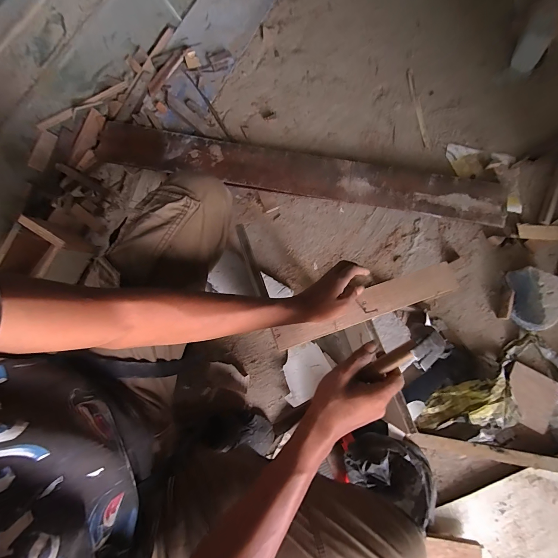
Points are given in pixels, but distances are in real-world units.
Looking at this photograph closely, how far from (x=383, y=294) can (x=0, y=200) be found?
916 millimetres

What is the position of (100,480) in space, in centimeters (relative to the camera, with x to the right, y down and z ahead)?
(-17.7, 20.1, 28.6)

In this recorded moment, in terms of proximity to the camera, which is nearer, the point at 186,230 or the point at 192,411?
the point at 186,230

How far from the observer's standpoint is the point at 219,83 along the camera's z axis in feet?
2.82

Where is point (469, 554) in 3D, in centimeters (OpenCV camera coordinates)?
(38.1, 55.1, 57.5)

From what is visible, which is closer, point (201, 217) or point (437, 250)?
point (201, 217)

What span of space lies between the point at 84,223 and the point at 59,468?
2.160ft

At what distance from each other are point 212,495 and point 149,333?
0.853 feet

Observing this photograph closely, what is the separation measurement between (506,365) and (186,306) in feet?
2.50

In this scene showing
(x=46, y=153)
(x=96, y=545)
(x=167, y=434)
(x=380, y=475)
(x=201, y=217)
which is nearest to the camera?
(x=96, y=545)

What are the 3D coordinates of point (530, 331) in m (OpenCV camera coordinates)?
(0.611, 0.128, 0.697)

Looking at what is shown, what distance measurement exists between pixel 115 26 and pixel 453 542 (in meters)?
1.48

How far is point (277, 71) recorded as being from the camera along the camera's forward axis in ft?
2.91

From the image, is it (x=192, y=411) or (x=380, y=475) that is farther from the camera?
(x=192, y=411)

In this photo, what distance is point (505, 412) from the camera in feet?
2.06

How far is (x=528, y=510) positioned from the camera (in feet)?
2.04

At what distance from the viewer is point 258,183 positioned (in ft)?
2.44

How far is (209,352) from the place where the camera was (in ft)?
2.26

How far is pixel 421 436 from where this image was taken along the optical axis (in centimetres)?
64.5

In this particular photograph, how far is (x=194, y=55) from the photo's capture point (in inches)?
33.62

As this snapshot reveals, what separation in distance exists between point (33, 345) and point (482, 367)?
2.635 ft

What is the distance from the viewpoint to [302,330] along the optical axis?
0.49 m

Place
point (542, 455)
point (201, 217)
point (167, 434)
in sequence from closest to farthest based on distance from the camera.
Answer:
point (167, 434)
point (201, 217)
point (542, 455)
